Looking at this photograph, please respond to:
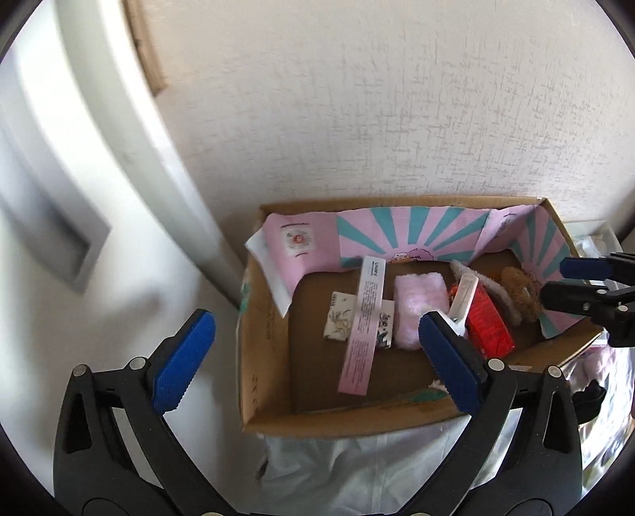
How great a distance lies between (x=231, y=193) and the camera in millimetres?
204

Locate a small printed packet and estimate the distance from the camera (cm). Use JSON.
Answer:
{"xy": [339, 322], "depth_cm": 20.8}

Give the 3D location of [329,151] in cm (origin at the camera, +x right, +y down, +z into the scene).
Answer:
(0.9, -7.1, 17.7)

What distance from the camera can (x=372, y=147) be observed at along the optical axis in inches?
6.82

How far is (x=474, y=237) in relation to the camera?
211mm

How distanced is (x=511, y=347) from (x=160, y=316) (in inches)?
11.64

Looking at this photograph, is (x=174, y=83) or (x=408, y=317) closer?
(x=174, y=83)

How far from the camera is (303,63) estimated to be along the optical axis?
0.12 meters

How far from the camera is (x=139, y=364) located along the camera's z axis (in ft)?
0.20

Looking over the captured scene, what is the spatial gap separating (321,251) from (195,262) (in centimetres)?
12.3

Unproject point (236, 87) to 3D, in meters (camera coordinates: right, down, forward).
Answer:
(-0.054, -0.104, 0.132)

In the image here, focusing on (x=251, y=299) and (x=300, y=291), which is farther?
(x=300, y=291)

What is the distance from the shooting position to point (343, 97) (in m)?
0.14

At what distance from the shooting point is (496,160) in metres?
0.17

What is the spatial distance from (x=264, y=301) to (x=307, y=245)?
0.07 meters

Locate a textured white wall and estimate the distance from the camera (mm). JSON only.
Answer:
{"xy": [357, 119], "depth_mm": 155}

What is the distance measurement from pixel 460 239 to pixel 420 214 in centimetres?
5.9

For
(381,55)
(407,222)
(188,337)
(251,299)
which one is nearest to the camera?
(188,337)

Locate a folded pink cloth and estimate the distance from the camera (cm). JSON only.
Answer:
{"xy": [413, 310], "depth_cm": 19.3}

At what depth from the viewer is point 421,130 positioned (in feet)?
0.52
